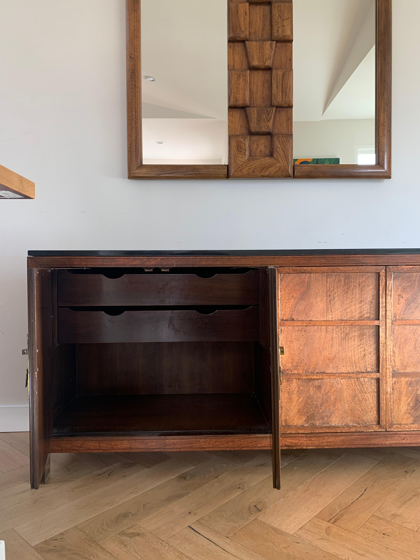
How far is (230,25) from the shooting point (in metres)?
1.62

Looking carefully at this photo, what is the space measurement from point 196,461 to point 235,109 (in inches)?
57.3

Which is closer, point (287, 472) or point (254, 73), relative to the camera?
point (287, 472)

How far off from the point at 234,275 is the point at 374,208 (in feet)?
2.85

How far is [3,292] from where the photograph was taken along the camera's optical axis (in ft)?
5.47

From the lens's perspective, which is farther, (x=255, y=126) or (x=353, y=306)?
(x=255, y=126)

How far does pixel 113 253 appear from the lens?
3.81 ft

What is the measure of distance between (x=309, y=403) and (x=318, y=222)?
2.79 feet

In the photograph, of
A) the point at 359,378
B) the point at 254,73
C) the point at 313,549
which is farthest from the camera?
the point at 254,73

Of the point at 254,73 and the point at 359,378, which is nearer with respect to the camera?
the point at 359,378

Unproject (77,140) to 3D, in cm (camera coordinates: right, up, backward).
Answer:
(-60, 63, -167)

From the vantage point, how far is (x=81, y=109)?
166 centimetres

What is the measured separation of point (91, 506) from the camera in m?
1.08

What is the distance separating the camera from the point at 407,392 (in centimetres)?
122

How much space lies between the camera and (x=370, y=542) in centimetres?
93

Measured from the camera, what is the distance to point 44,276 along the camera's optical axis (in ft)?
3.74

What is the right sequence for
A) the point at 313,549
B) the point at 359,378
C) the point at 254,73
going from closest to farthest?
the point at 313,549, the point at 359,378, the point at 254,73

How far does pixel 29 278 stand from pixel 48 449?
21.3 inches

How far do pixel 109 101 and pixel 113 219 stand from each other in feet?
1.73

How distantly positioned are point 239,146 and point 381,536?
1.47 metres

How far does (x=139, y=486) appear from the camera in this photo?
118 cm

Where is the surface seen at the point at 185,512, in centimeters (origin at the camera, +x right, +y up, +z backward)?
(-7, -66, -105)

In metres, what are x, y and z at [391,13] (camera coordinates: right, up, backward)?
(0.81, 1.19, -1.66)
